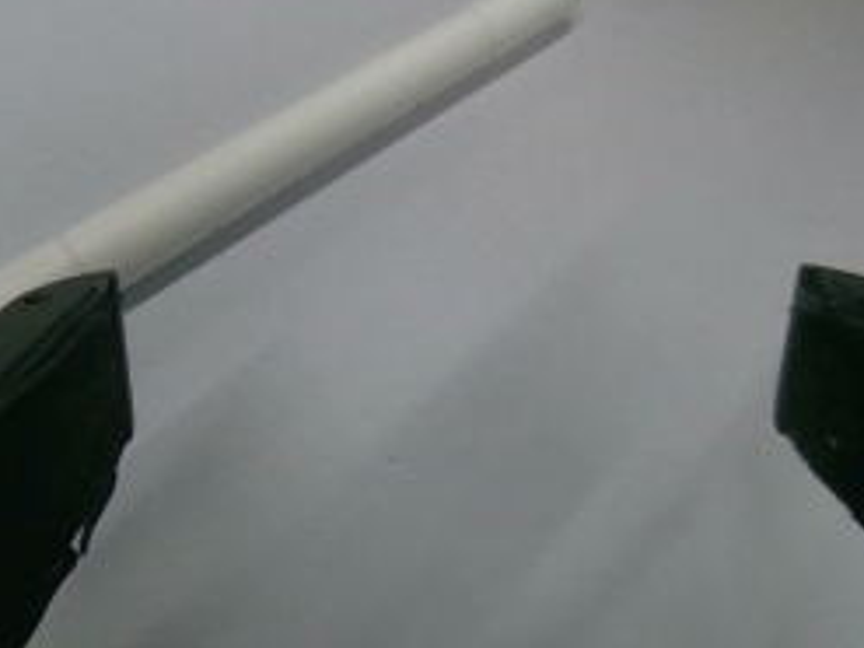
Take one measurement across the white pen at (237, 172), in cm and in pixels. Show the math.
True size ≈ 1.2 cm
Opposite edges: (222, 145), (255, 203)
Apparent size = √((255 - 222)² + (203 - 145)²) = 67 px
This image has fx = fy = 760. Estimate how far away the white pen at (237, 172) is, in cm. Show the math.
Distance = focal length · true size / apparent size = 760 · 1.2 / 67 = 13.6 cm
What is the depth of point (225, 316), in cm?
12.9
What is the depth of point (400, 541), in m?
0.113
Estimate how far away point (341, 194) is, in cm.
14.3
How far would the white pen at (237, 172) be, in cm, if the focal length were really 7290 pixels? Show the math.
Distance = focal length · true size / apparent size = 7290 · 1.2 / 67 = 130.6 cm
